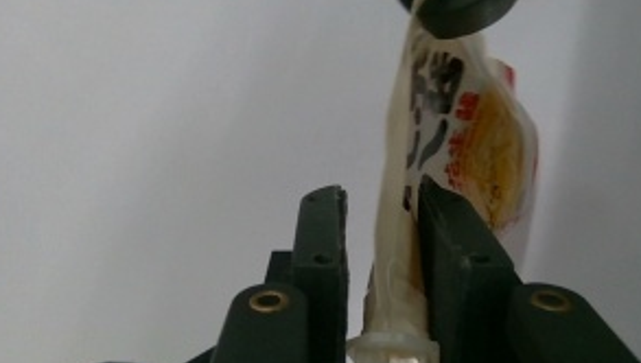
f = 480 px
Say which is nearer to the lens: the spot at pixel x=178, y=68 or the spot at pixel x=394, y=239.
spot at pixel x=394, y=239
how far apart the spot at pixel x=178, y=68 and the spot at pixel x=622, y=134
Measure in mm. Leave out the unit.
236
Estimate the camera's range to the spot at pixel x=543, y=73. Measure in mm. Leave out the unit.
234
